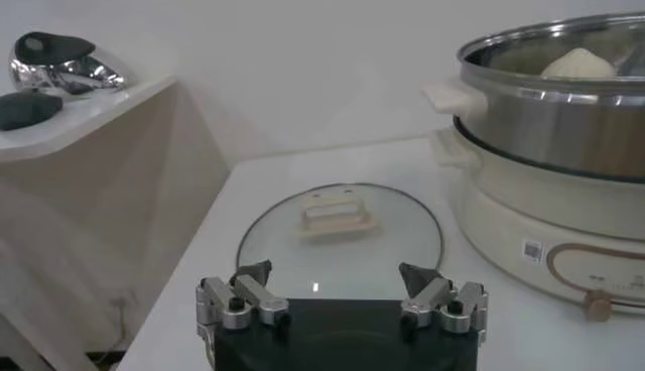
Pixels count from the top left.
1. From where this photo was taken, how far away is the spot at (x=122, y=110)? Tell me briefly.
Looks like 50 cm.
2. What's the depth of the spot at (x=541, y=60) in this frame? Tell me briefly.
Roughly 42 cm.
3. Tell me if the spot at (x=519, y=110) is beyond 60 cm from the camera. (yes/no)
no
